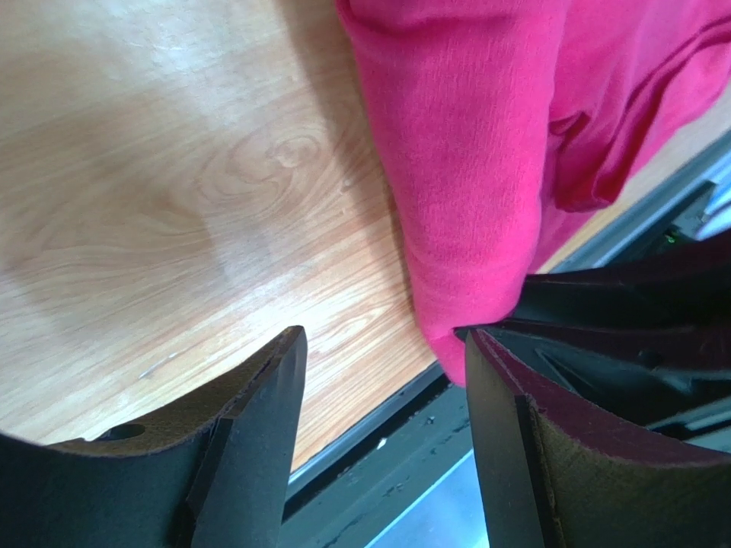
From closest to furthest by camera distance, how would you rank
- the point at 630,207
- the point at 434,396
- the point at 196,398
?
the point at 196,398
the point at 434,396
the point at 630,207

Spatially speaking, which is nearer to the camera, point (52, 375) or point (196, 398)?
point (196, 398)

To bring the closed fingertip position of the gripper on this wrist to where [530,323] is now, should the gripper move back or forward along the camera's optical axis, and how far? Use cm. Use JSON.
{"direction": "forward", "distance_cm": 6.1}

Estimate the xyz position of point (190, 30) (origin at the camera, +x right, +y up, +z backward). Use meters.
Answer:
(-0.040, 0.056, -0.115)

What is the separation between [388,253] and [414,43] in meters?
0.096

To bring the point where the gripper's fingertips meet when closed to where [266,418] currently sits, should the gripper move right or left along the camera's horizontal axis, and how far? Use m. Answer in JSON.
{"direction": "left", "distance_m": 0.026}

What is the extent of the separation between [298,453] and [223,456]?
7.16 inches

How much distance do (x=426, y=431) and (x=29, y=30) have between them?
0.982 feet

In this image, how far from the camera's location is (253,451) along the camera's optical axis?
93 millimetres

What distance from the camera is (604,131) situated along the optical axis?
238 millimetres

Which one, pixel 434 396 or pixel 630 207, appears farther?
pixel 630 207

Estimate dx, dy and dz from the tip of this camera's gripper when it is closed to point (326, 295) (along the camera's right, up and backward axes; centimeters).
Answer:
(-2.1, 1.2, -4.6)

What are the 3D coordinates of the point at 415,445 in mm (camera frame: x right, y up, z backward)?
(34, -116, -330)

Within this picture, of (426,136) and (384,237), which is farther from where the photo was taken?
(384,237)

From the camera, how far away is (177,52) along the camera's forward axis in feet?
0.378

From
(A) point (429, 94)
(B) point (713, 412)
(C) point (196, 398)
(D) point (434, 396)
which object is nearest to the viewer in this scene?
(C) point (196, 398)

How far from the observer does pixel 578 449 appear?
64 millimetres

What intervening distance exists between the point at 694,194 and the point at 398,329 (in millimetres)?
363

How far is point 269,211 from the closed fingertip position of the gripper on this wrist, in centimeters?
5.4

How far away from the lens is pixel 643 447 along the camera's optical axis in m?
0.065

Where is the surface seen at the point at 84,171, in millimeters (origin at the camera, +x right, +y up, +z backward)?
(-65, 24, -117)

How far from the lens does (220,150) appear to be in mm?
135

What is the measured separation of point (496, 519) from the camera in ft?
0.343

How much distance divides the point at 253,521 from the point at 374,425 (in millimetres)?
195

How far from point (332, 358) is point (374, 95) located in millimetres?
121

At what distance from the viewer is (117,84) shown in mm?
111

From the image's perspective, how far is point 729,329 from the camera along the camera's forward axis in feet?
0.561
